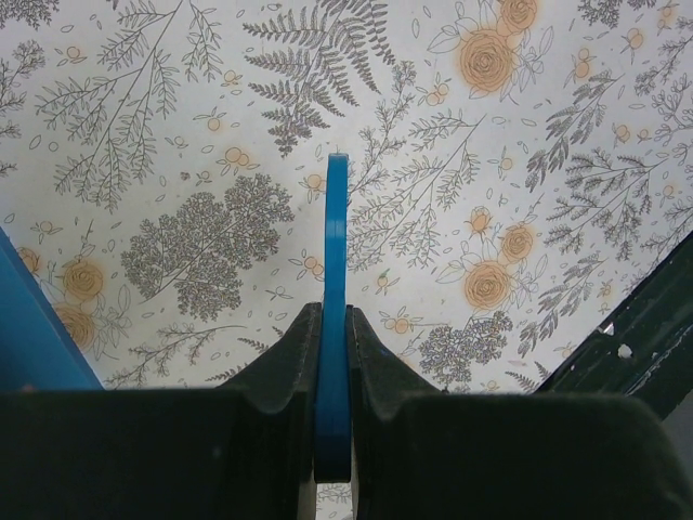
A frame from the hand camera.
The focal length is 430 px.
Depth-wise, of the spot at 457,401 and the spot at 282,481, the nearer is the spot at 457,401.
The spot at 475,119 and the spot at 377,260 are 12.9 centimeters apart.
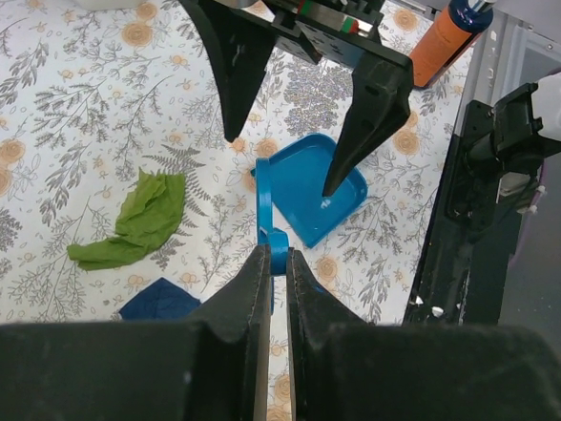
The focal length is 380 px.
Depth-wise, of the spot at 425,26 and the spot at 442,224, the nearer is the spot at 442,224.
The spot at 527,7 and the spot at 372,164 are 40.3 centimeters apart.
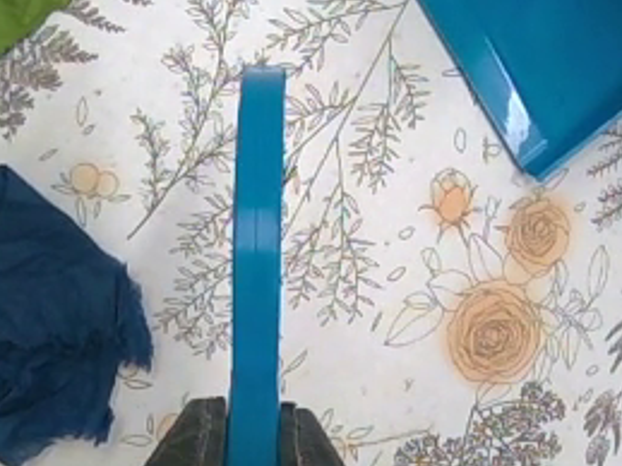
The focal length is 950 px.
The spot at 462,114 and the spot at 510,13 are 4.0 centimeters apart.
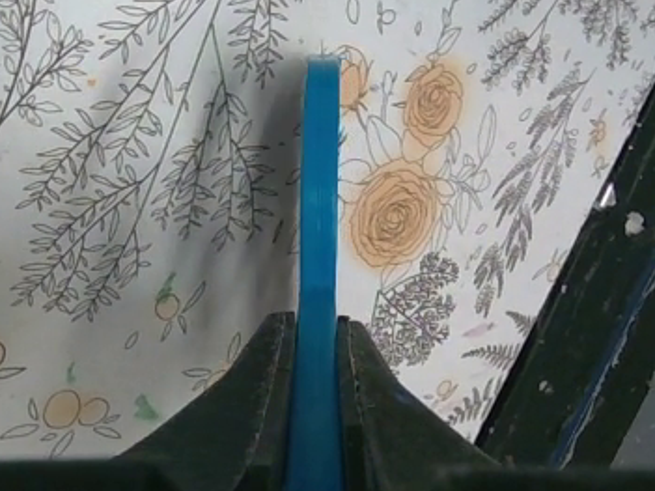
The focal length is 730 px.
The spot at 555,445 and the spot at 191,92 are 28.0 centimeters apart.
